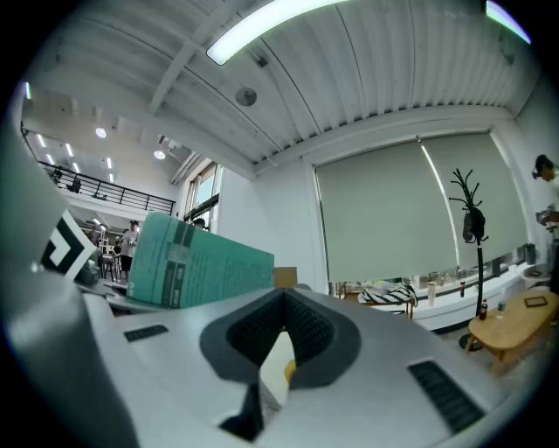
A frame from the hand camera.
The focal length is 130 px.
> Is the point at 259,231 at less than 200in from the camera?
Yes
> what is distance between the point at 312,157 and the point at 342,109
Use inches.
33.3in
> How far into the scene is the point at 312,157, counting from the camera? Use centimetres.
196.1cm
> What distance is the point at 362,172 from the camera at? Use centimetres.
167.7cm
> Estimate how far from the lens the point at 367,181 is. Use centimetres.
163.1cm
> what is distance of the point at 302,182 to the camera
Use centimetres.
195.4cm
